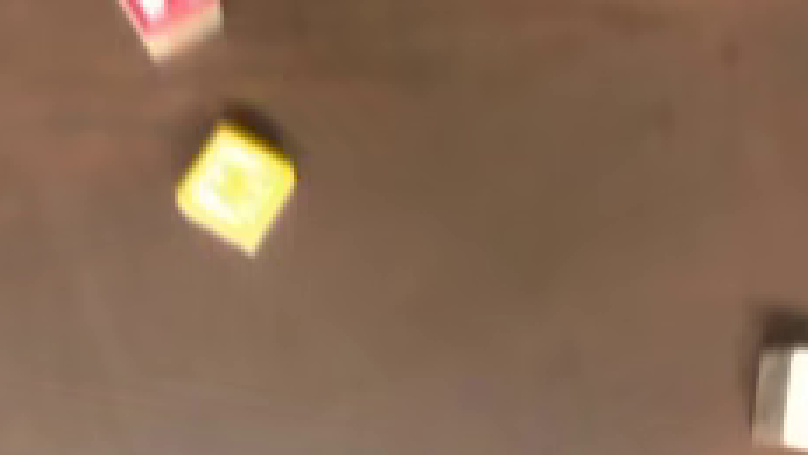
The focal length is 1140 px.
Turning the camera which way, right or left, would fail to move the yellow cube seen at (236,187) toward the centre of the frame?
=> right
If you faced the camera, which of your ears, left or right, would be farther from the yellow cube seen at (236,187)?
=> left
